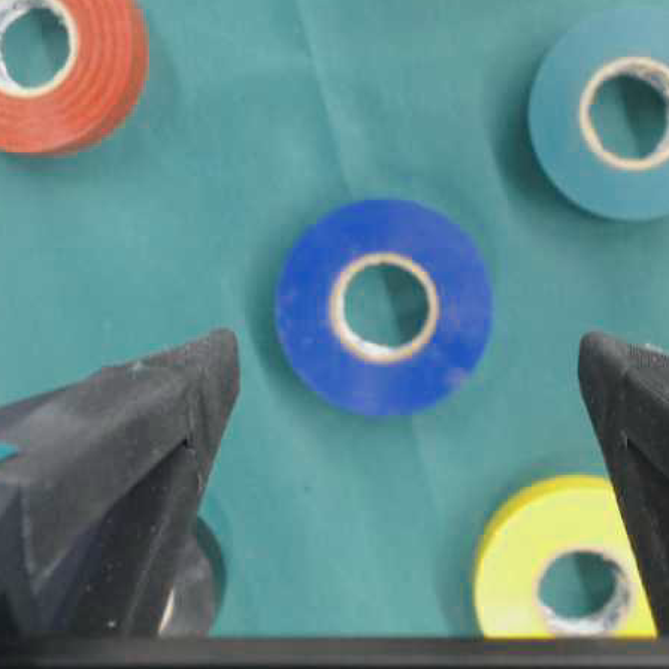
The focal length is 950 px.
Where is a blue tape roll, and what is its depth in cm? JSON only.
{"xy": [374, 380], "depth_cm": 32.8}
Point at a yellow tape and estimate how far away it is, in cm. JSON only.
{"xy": [566, 514], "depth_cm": 32.9}
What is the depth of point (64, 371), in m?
0.347
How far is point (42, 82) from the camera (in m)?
0.339
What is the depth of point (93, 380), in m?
0.128
